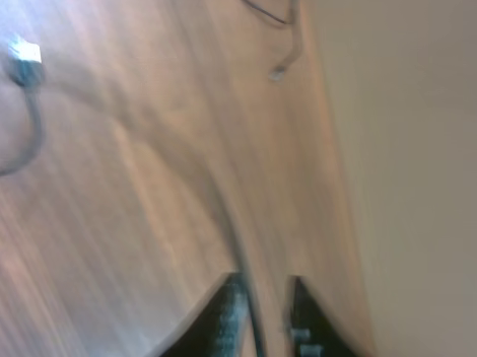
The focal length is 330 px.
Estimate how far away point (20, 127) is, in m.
0.332
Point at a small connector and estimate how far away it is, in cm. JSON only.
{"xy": [25, 59], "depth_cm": 33.0}
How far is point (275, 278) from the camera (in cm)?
56.8
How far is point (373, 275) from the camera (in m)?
0.703
